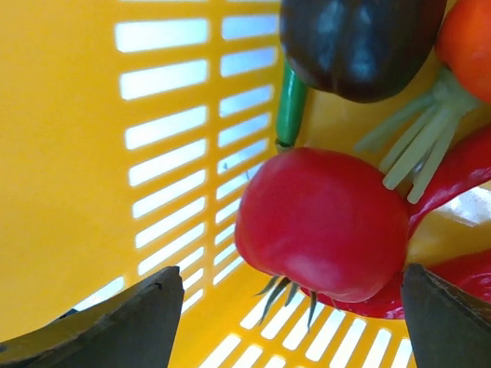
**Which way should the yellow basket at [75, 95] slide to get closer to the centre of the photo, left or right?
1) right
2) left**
1

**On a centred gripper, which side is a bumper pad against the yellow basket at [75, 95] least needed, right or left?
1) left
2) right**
2

